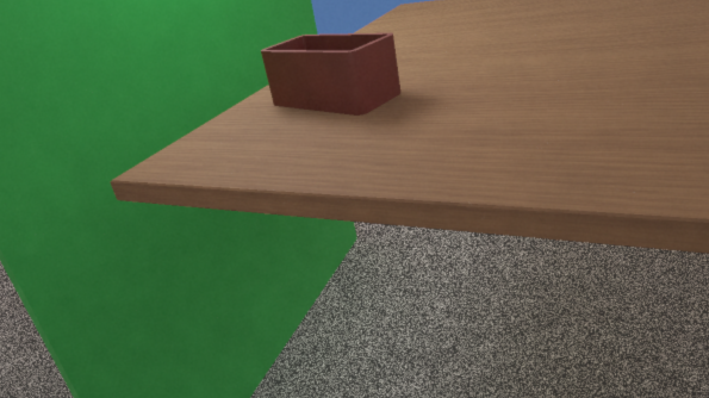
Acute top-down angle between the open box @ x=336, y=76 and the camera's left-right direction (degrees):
39
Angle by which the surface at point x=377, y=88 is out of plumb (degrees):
0
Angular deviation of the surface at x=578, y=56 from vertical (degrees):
90
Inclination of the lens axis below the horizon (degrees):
29
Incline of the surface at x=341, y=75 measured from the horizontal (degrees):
90
